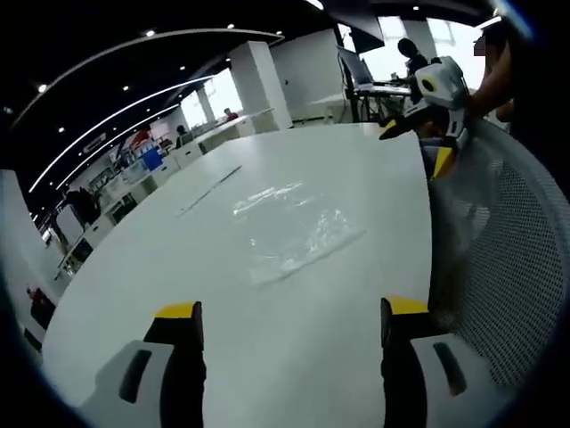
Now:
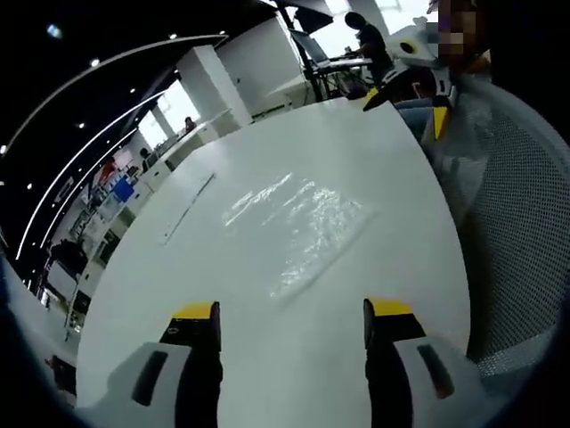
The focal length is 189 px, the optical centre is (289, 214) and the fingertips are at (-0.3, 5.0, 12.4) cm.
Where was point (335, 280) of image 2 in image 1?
[310, 277]
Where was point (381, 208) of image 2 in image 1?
[372, 229]
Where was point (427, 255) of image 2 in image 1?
[397, 277]
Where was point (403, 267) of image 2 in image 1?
[372, 283]
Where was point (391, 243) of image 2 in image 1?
[368, 260]
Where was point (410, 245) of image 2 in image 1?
[384, 265]
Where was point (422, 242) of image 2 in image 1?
[396, 266]
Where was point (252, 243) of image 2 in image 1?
[255, 232]
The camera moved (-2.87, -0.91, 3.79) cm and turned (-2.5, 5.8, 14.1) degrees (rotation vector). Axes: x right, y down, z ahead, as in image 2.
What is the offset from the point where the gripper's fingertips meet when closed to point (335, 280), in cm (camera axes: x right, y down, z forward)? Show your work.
In image 1: (310, 277)
Lens distortion: small
Corrected for the turn = (310, 277) rotated by (2.5, -5.8, -14.1) degrees = (304, 263)
Disparity in x = 304 − 335 = -31 px
Pixels from centre = 304 − 289 = 15 px
Depth = (focal length × move right − pixels from centre × move ahead) ÷ disparity = (189 × (-2.87) − 15 × 3.79) ÷ (-31) = (-542.43 − 56.85) ÷ (-31) = -599.28 ÷ (-31) = 19.3 cm
Right of the camera ≈ 5.0 cm
Down from the camera ≈ 7.2 cm
Offset = (right, down, depth) − fingertips = (5.0, 7.2, 19.3) − (-0.3, 5.0, 12.4) = (5.3, 2.2, 6.9) cm
Between the fingers? no
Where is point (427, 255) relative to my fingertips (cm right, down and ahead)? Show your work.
In image 1: (397, 277)
Lens distortion: too large to triangulate
Depth ≈ 16.3 cm
Right of the camera ≈ 15.1 cm
Down from the camera ≈ 4.5 cm
Offset = (right, down, depth) − fingertips = (15.1, 4.5, 16.3) − (-0.3, 5.0, 12.4) = (15.4, -0.5, 3.9) cm
Between the fingers? no
